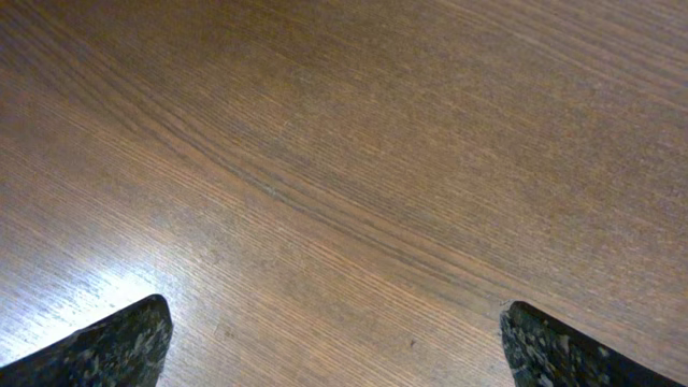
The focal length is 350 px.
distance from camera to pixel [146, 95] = 25.8 cm
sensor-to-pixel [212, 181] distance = 24.6 cm
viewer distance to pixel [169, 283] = 24.4 cm
